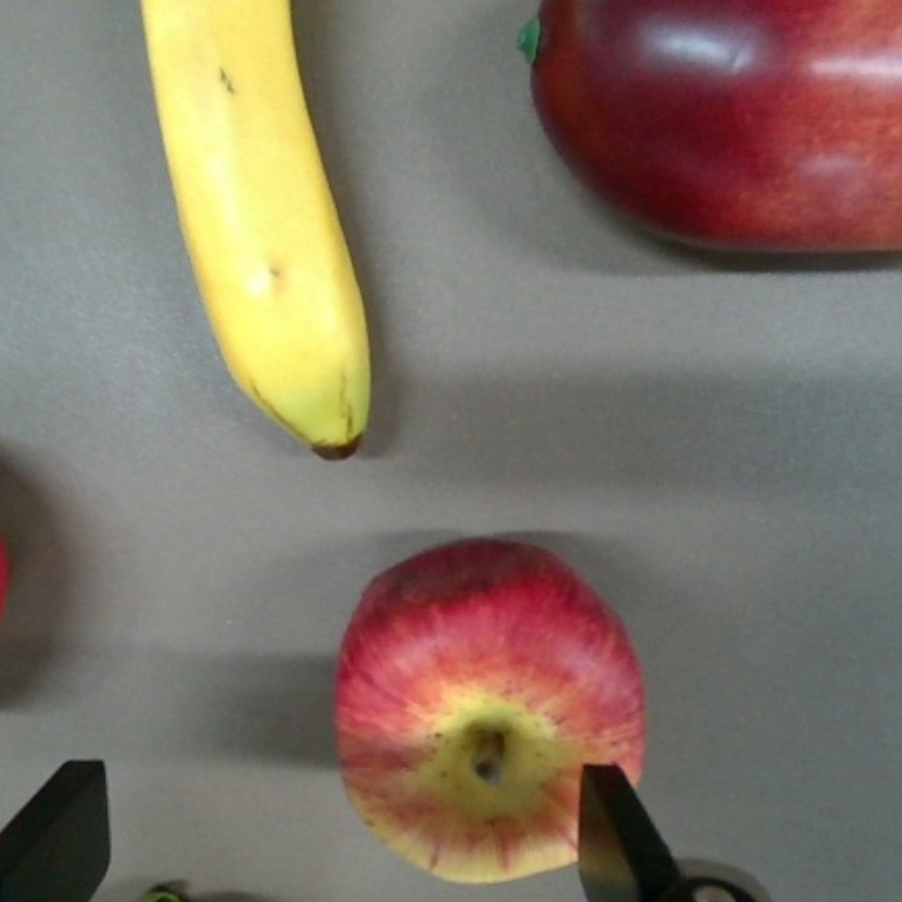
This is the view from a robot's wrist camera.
* **the apple measured width:** 2.5 inches
